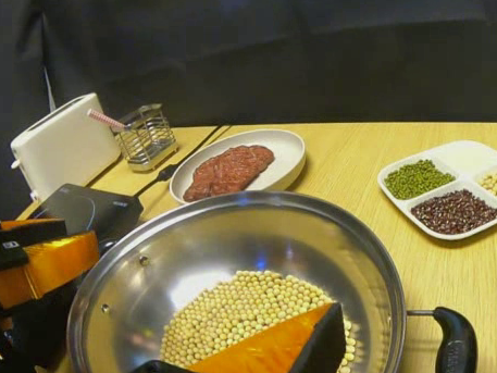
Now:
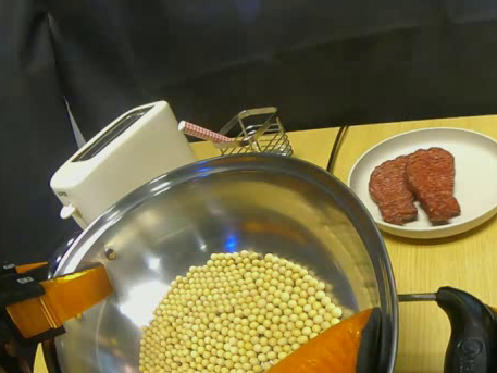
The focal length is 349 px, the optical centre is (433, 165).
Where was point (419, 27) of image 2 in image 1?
[283, 39]
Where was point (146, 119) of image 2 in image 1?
[76, 105]
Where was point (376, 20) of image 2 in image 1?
[252, 33]
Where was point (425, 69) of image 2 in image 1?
[290, 77]
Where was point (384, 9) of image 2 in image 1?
[257, 23]
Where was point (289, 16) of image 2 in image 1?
[194, 29]
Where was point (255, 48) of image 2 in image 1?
[172, 55]
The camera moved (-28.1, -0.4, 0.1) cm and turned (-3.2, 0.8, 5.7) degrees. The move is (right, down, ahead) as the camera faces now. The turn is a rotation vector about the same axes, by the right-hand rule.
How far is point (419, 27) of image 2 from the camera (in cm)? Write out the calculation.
In image 1: (283, 39)
Lens distortion: too large to triangulate
Estimated depth ≈ 53.6 cm
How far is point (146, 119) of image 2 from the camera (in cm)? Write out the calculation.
In image 1: (76, 105)
Lens distortion: too large to triangulate
Estimated depth ≈ 33.7 cm
